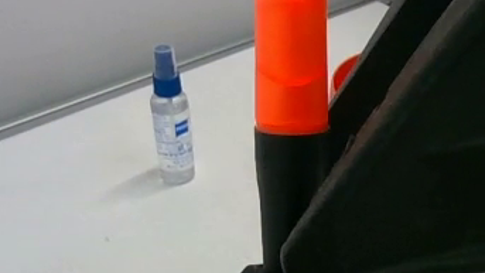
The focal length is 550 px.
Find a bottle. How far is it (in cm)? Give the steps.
Location: (167, 102)
Endpoints: (153, 117), (188, 112)
Span in pixels = √((188 − 153)² + (117 − 112)²) = 35 px
True span ≈ 2.9 cm
Depth = focal length × true span ÷ span in pixels = 550 × 2.9 ÷ 35 = 45.6 cm
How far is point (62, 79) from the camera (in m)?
0.62
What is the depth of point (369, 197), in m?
0.10
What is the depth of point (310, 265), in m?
0.10
